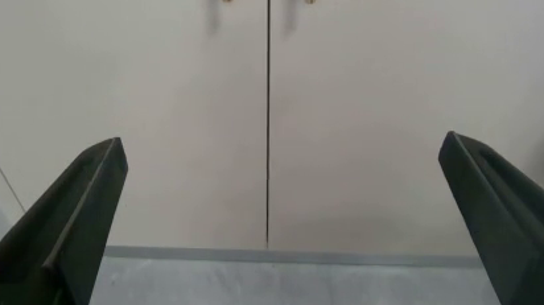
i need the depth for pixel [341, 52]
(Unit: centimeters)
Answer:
Approximately 47 cm.
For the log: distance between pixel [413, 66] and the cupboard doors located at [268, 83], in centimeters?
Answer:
16 cm
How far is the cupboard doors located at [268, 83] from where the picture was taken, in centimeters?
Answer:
Approximately 50 cm.
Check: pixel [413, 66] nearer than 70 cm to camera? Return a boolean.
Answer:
true
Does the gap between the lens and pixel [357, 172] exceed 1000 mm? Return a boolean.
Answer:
false
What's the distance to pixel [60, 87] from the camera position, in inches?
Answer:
The camera is 20 in from pixel [60, 87].
